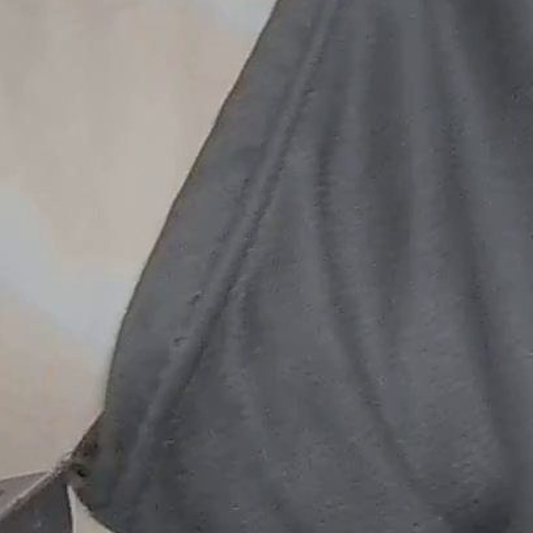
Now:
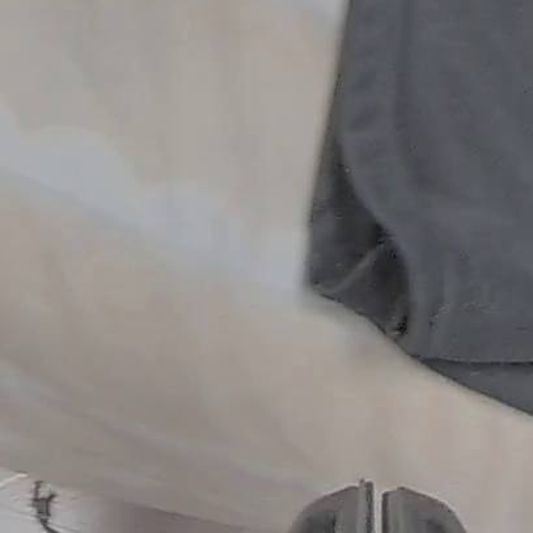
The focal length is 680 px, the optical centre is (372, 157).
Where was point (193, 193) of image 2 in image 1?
[122, 276]
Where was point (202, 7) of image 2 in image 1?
[165, 40]
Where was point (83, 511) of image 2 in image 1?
out of view
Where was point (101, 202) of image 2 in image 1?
[5, 272]
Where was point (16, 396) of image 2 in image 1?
out of view
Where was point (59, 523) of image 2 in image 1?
out of view
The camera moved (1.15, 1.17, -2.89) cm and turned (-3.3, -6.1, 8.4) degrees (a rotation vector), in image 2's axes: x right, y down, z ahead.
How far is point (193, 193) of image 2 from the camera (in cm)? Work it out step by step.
Same point in image 1: (122, 276)
Lens distortion: too large to triangulate
Estimated depth ≈ 15.0 cm
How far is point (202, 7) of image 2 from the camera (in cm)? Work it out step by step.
Same point in image 1: (165, 40)
Lens distortion: too large to triangulate
Estimated depth ≈ 17.2 cm
